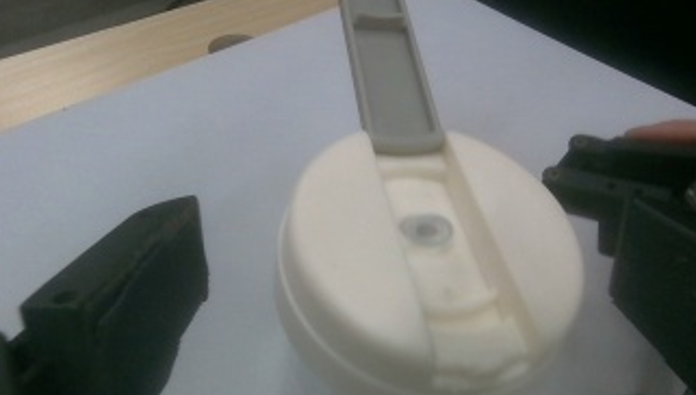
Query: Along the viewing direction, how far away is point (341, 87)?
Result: 353 mm
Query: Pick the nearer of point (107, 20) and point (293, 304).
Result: point (293, 304)
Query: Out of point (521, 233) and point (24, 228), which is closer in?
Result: point (521, 233)
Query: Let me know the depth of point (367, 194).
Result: 125 mm
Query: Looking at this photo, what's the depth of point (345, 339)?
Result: 105 mm
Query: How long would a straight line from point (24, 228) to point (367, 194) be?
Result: 198 mm
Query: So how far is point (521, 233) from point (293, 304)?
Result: 61 mm
